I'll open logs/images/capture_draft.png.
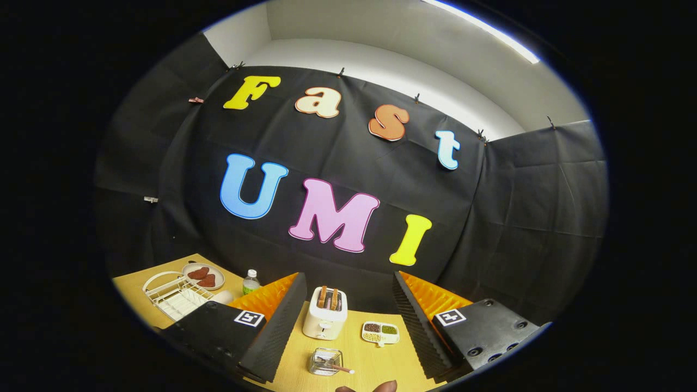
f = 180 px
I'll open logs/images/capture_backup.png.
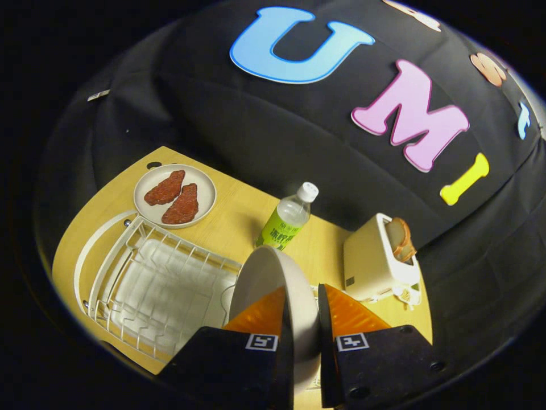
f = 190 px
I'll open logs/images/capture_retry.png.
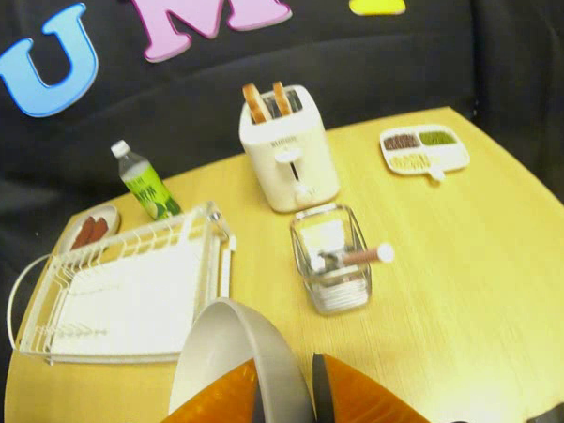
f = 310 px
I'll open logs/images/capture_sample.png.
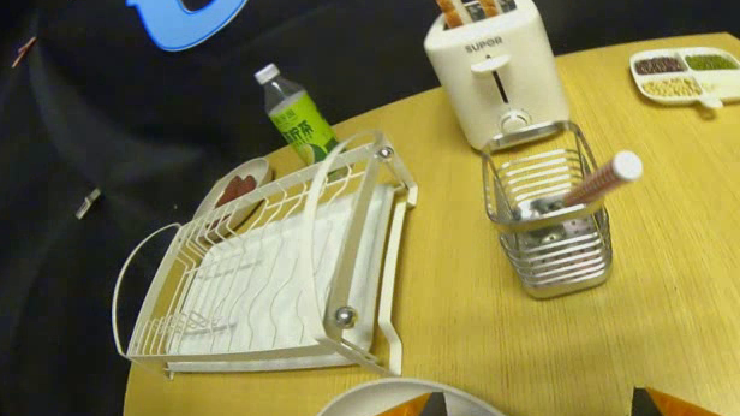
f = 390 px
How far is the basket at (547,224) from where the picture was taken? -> 19.5 centimeters.
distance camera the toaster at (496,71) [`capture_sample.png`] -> 34.3 centimeters.
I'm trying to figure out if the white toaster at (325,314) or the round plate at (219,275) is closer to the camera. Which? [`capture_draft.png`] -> The white toaster.
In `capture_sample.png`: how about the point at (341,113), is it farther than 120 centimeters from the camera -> No.
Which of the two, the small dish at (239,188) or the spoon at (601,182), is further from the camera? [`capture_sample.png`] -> The small dish.
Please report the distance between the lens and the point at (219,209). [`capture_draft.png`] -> 69.0 centimeters.
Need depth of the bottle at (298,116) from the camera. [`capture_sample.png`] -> 51.8 centimeters.
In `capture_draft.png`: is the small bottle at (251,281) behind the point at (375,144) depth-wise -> No.
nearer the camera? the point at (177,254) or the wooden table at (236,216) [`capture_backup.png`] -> The point at (177,254).
